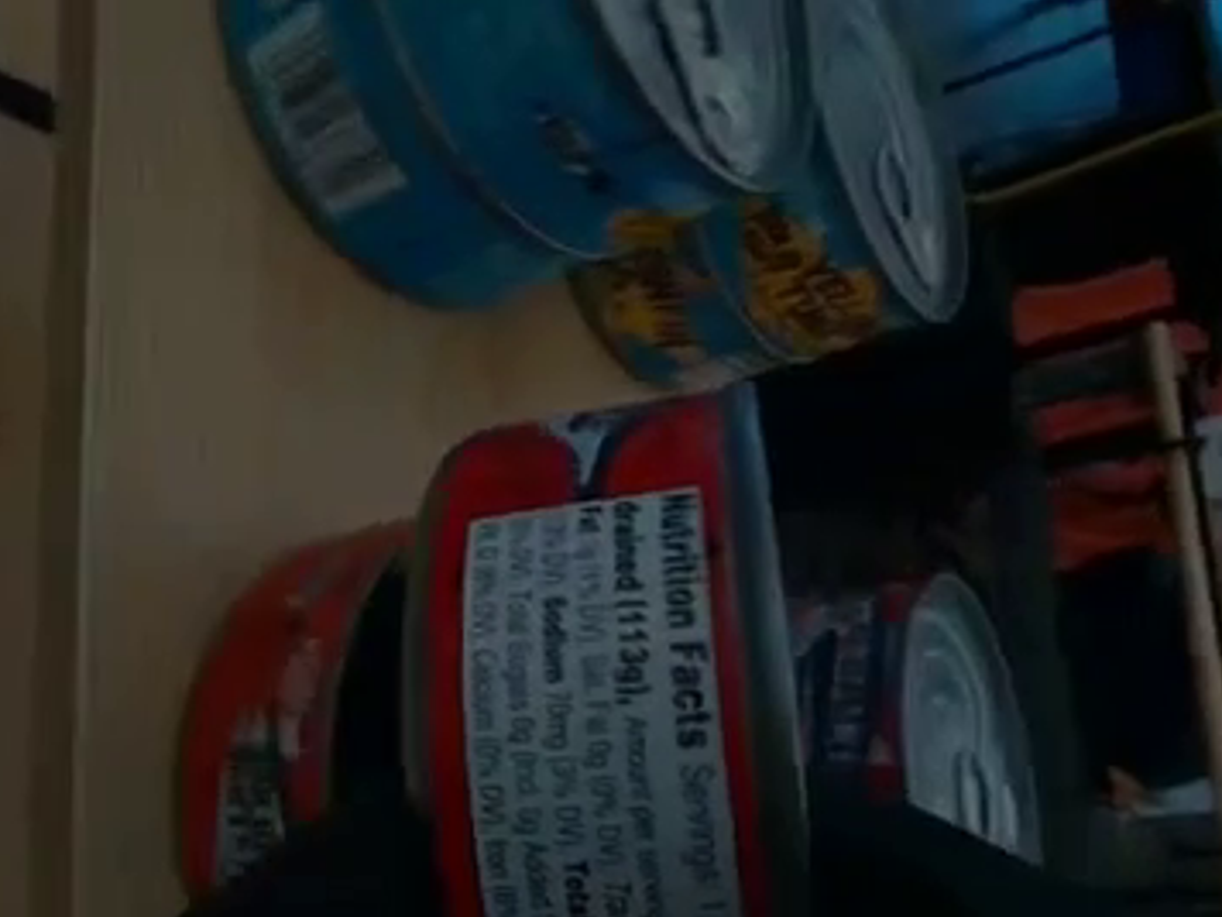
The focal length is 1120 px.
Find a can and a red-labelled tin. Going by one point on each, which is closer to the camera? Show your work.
Can: at (478, 121), depth ≈ 16.4 cm
Red-labelled tin: at (602, 688), depth ≈ 8.9 cm
Depths: 8.9 < 16.4
Closer: red-labelled tin
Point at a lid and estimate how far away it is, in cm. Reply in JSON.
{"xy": [890, 152], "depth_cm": 24.2}
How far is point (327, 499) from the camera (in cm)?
18.2
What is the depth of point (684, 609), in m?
0.09
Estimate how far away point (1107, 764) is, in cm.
310.3
